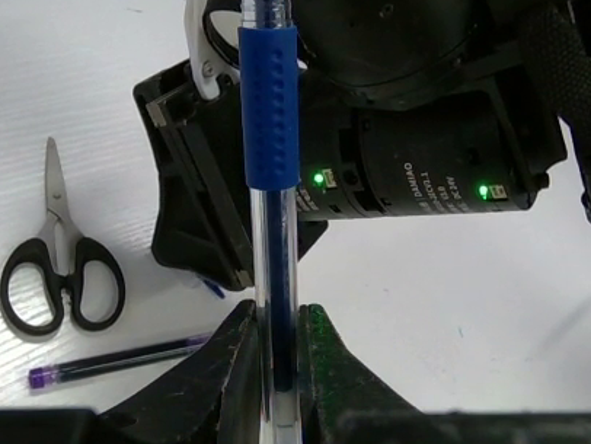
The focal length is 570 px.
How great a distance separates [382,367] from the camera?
0.351 m

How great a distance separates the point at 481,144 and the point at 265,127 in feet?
0.302

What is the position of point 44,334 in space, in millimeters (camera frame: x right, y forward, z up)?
(-118, 267, -53)

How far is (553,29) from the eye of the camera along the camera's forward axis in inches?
5.65

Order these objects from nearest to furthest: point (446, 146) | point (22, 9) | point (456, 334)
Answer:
1. point (446, 146)
2. point (22, 9)
3. point (456, 334)

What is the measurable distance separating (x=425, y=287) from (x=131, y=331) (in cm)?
21.0

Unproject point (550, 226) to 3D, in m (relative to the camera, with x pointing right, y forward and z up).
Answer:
(0.234, 0.515, -0.004)

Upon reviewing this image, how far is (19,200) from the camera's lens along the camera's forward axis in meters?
0.297

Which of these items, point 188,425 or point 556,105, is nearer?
point 188,425

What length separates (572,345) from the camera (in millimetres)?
447

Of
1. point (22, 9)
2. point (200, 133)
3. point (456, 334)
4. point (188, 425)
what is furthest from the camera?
point (456, 334)

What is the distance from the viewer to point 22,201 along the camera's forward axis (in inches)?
11.69

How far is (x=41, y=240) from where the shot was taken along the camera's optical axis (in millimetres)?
288

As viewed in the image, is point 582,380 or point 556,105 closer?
point 556,105

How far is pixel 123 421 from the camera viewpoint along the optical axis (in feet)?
0.233

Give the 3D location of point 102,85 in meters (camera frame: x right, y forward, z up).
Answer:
(-0.119, 0.358, 0.084)

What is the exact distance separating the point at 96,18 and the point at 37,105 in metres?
0.088

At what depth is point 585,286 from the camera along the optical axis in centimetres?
49.6

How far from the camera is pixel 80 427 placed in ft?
0.130

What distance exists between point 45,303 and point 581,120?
0.798 feet

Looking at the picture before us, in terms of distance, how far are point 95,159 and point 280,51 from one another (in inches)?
10.11

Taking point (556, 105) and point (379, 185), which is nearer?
point (556, 105)
